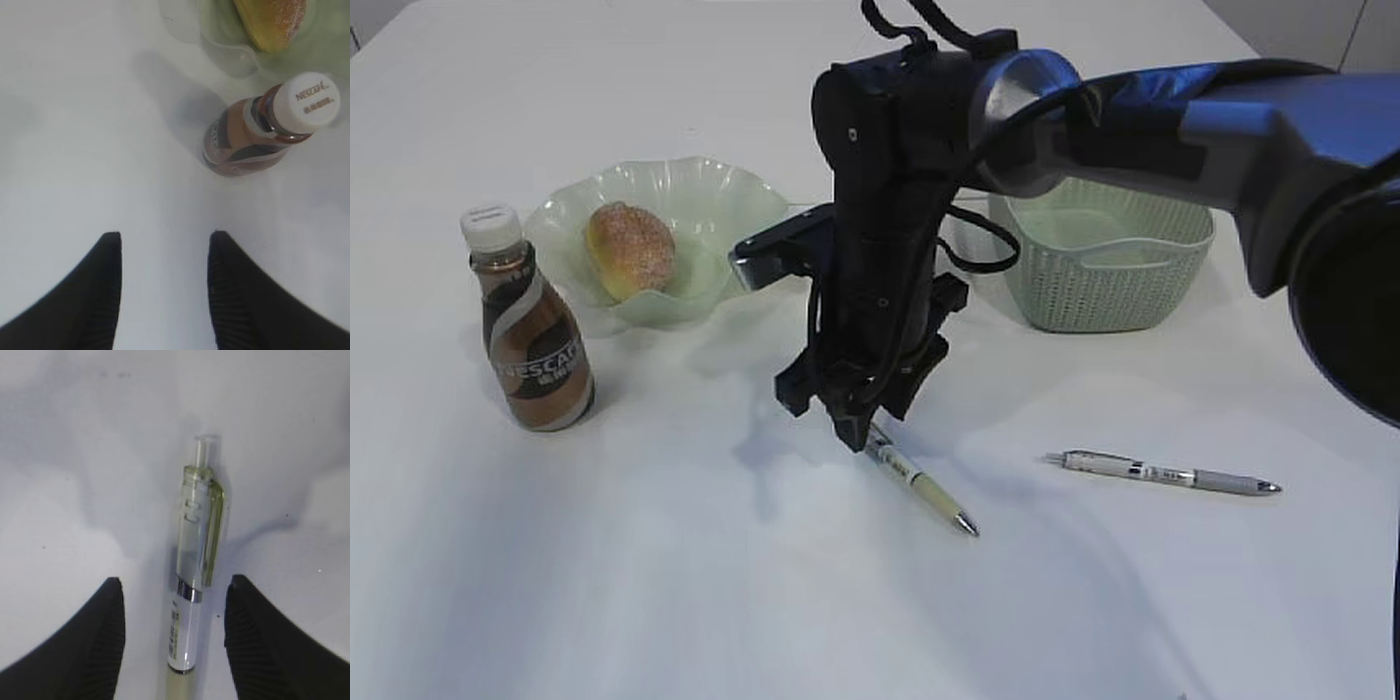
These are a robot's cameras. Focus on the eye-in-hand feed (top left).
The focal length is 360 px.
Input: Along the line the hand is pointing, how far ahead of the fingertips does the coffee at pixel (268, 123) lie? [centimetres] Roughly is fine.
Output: 12
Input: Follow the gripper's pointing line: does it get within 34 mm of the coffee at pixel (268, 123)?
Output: No
